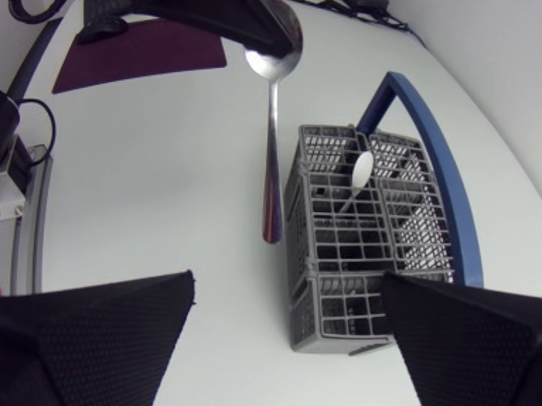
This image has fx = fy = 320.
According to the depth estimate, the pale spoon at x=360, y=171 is 11 inches from the camera.
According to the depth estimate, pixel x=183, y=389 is 11 inches from the camera.
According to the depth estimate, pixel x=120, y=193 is 16 inches from the camera.
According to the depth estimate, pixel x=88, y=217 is 15 inches from the camera.
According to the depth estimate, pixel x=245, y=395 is 11 inches from the camera.
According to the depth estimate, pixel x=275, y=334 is 13 inches from the camera.
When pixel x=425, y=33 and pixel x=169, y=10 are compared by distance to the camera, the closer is pixel x=169, y=10.
